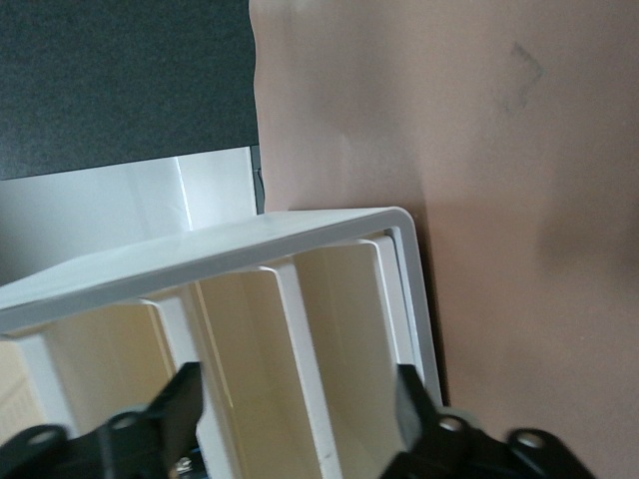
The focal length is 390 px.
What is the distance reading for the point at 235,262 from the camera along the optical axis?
0.211 metres

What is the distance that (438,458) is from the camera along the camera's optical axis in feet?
0.300

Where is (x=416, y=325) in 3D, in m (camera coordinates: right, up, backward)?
(0.063, -0.054, -0.257)

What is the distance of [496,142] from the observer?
0.182 metres

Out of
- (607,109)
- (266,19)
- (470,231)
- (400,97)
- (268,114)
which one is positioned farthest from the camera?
(268,114)

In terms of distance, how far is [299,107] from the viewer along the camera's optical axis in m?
0.431

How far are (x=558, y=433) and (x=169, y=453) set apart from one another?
0.175m

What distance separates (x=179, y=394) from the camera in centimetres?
13.0

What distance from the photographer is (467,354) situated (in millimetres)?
239

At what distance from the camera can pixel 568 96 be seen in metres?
0.145

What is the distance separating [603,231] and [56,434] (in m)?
0.190

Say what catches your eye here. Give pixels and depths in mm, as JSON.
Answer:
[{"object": "drawer fronts", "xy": [300, 329], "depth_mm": 235}]

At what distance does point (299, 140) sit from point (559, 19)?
0.336m

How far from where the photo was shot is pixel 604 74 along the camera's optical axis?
132 mm

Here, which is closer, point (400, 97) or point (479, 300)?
point (479, 300)

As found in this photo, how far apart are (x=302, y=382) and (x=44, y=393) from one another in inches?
5.37

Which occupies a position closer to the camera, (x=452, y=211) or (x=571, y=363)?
(x=571, y=363)

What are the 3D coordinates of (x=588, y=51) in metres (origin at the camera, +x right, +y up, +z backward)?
(0.093, 0.068, -0.135)
